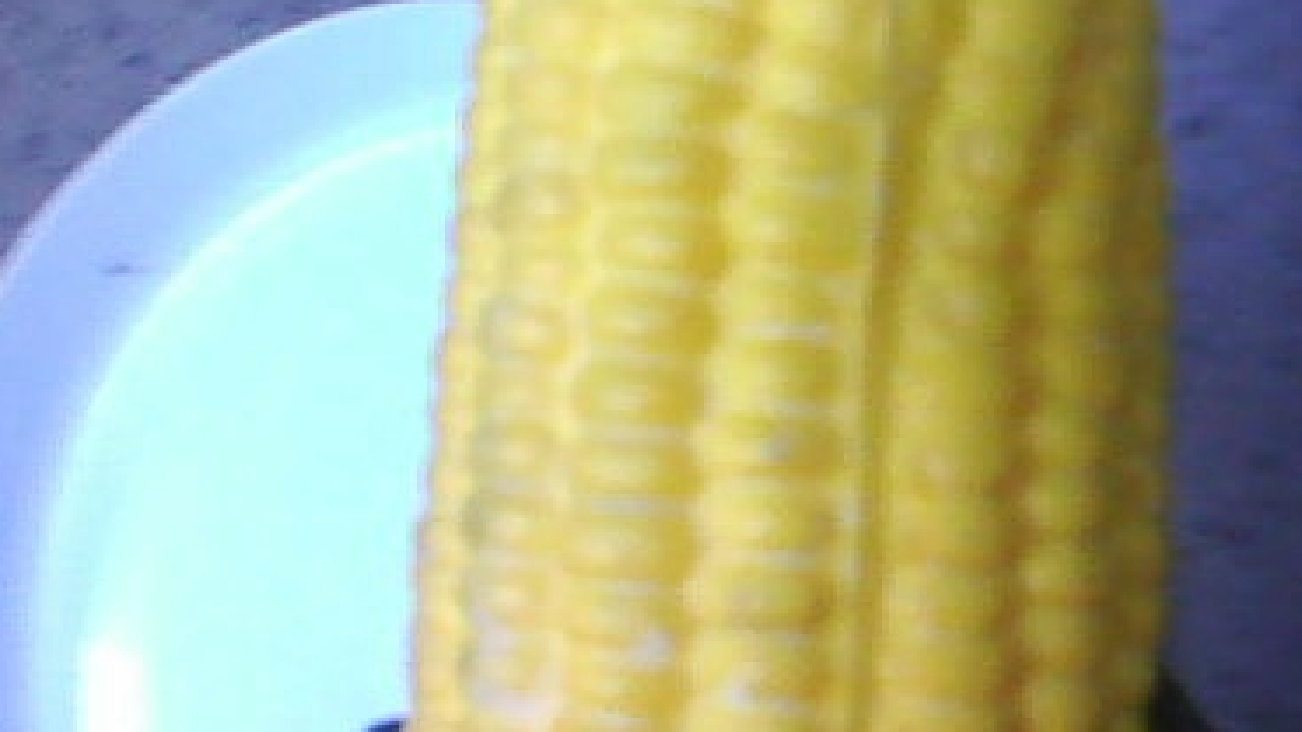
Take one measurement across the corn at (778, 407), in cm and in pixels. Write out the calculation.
True size ≈ 4.2 cm
Opposite edges: (438, 401), (1159, 415)
Apparent size = √((1159 - 438)² + (415 - 401)²) = 721 px
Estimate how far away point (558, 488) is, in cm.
9.2
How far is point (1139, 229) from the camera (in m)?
0.101
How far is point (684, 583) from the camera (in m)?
0.088
